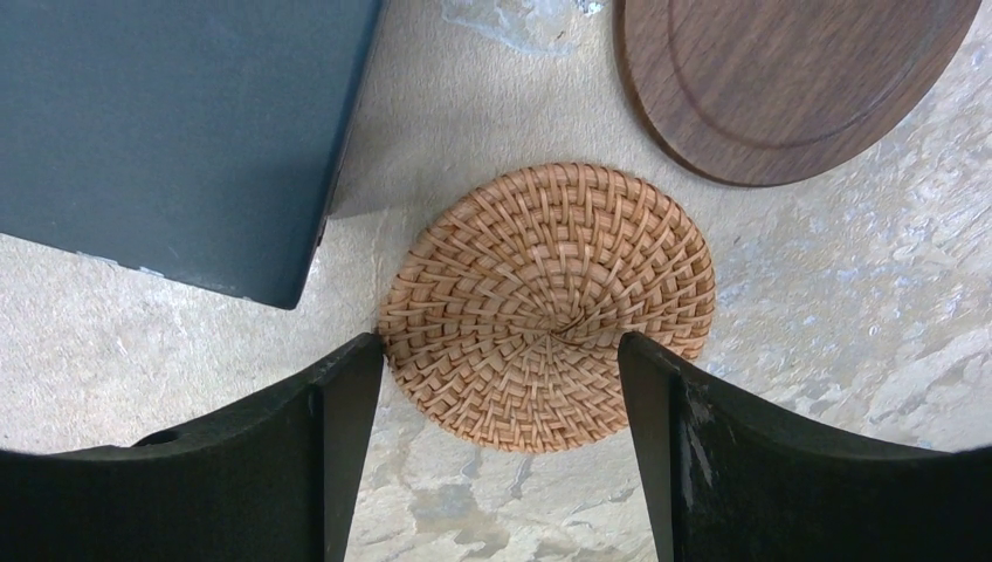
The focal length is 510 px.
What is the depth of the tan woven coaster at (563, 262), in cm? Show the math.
Physical size: about 9.7 cm
Edges: (431, 419), (662, 195)
Size in pixels = sqrt((662 - 431)^2 + (419 - 195)^2) = 322 px
Distance from the camera = focal length * physical size / size in pixels = 510 * 9.7 / 322 = 15.4 cm
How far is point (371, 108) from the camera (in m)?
0.122
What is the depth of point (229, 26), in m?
0.072
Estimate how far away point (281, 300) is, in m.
0.093
